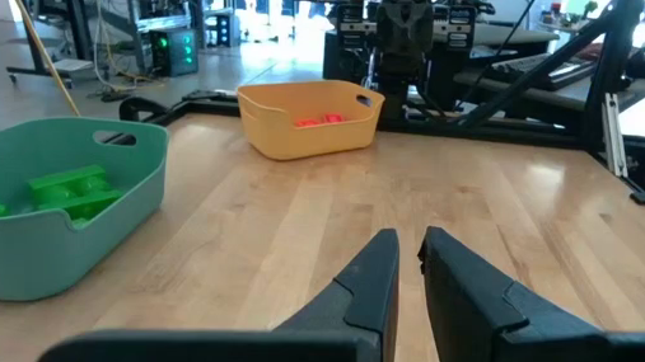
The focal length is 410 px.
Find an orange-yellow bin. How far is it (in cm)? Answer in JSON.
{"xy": [272, 121], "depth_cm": 53.7}
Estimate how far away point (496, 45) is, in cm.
101.9
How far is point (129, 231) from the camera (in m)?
0.375
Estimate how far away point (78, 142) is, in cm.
43.0
